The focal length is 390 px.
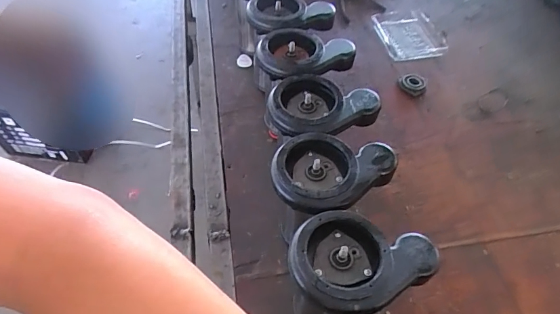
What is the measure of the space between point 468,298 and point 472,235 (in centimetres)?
11.5

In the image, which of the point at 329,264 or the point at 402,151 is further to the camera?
the point at 402,151

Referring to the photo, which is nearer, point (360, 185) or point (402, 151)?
point (360, 185)

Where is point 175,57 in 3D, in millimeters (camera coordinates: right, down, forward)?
(-253, -243, 945)

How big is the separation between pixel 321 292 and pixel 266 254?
0.228 meters

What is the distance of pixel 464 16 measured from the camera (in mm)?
1121

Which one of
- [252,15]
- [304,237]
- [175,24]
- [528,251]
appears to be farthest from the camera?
[175,24]

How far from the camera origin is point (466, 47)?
103.9 centimetres

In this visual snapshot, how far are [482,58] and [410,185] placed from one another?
0.500 m

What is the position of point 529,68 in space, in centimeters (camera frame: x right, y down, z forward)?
(63.9, -22.9, 99.8)

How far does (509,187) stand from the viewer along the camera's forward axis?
74.8 cm

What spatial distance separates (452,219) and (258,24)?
51.2 centimetres

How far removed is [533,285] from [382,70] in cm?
61.0

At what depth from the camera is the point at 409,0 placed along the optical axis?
115.5 cm

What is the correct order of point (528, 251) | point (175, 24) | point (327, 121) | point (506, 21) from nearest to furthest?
point (327, 121)
point (528, 251)
point (175, 24)
point (506, 21)

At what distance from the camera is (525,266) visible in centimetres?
64.4

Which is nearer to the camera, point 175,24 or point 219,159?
point 219,159

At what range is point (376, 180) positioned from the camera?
529mm

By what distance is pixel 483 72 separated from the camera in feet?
3.192

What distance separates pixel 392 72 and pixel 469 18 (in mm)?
325

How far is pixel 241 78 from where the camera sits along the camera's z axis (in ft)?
3.047

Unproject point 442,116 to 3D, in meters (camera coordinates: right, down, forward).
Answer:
(0.362, -0.090, 0.868)

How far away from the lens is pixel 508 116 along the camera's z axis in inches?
34.55
